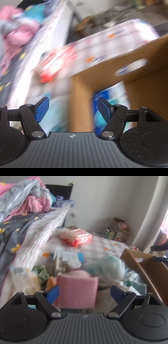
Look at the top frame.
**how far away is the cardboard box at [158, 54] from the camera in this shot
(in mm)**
Somewhere near 245 millimeters.

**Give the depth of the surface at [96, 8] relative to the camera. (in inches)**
Looks like 62.8 inches.

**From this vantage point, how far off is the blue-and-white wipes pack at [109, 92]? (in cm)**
Somewhere near 30.0 centimeters.

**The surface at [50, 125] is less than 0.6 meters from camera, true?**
yes

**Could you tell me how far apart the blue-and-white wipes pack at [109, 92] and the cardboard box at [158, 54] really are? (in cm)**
~16.0 centimeters

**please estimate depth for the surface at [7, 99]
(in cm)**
I'd estimate 56.2 centimeters.

